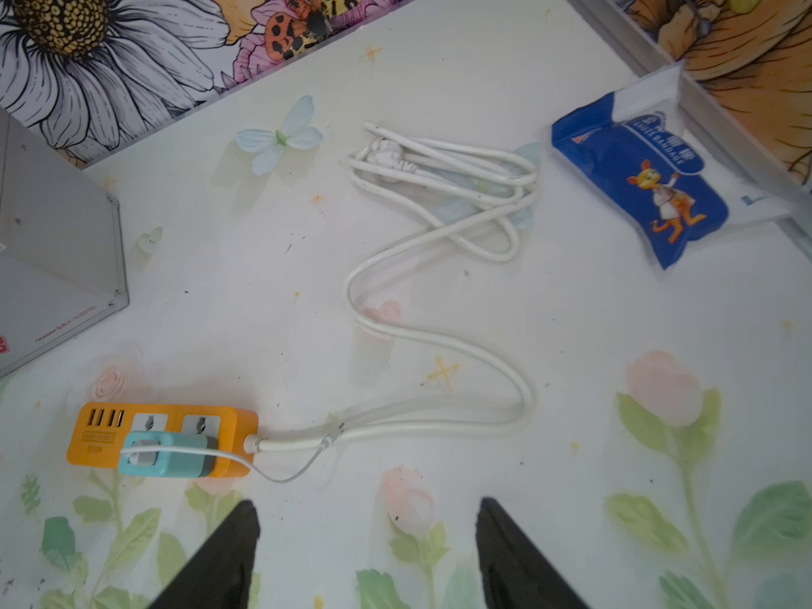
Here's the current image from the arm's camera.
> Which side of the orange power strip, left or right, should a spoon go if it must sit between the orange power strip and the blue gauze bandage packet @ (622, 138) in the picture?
right
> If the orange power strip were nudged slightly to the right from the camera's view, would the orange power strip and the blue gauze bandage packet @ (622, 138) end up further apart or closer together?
closer together
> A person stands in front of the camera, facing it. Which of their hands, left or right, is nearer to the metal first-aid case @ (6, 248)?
right
